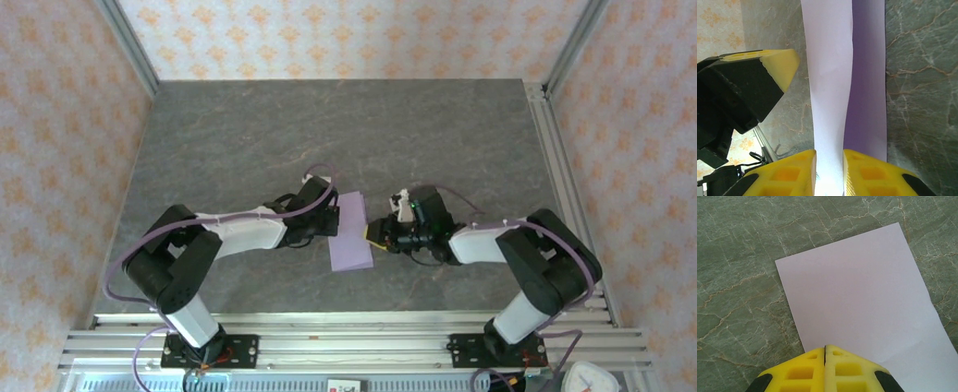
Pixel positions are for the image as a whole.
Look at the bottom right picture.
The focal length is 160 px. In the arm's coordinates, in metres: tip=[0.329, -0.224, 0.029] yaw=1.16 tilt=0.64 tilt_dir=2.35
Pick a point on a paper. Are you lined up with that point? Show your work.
Paper: at (860, 290)
Spot straight below the gripper: (821, 348)
Error right in the picture: about 0.031 m
Error up in the picture: about 0.042 m
Picture right, in the arm's axes = (cos(yaw), sin(yaw)) = (cos(1.16), sin(1.16)) = (0.399, 0.917)
Picture up, in the arm's axes = (-sin(yaw), cos(yaw)) = (-0.917, 0.399)
Move = error right * picture right + error up * picture up = 0.031 * (0.399, 0.917) + 0.042 * (-0.917, 0.399) = (-0.026, 0.045) m
Target = tip + move = (0.329, -0.224) + (-0.026, 0.045) = (0.303, -0.179) m
Length of the move = sqrt((-0.026)^2 + 0.045^2) = 0.052 m
Lined up (within 0.02 m)? 0.052 >= 0.02, so no
